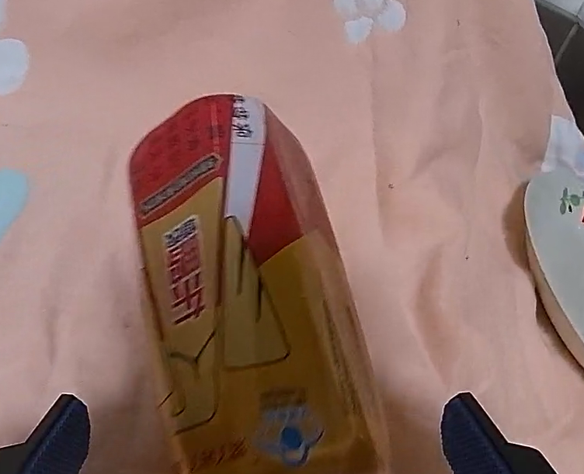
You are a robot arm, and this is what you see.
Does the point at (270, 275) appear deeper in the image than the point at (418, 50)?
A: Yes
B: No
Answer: B: No
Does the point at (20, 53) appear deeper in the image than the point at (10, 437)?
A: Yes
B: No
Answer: A: Yes
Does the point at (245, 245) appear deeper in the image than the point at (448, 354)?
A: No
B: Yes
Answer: A: No
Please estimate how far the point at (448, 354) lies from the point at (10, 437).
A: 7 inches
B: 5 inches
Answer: A: 7 inches
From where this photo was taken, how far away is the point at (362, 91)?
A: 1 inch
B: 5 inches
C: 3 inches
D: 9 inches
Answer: D: 9 inches
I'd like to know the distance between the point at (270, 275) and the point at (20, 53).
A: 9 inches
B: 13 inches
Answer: A: 9 inches
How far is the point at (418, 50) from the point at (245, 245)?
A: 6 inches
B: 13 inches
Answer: A: 6 inches
